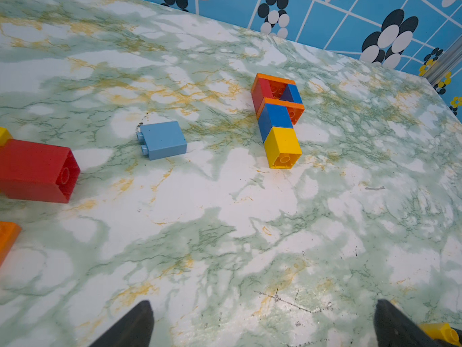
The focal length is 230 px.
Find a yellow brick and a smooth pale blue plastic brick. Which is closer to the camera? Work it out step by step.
Yellow brick: pixel (283, 150), depth: about 27.4 cm
Smooth pale blue plastic brick: pixel (161, 139), depth: about 23.8 cm
Comparison: 23.8 < 27.4
Answer: smooth pale blue plastic brick
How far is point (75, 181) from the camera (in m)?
0.20
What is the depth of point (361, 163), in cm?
37.0
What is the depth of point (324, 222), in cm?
28.2
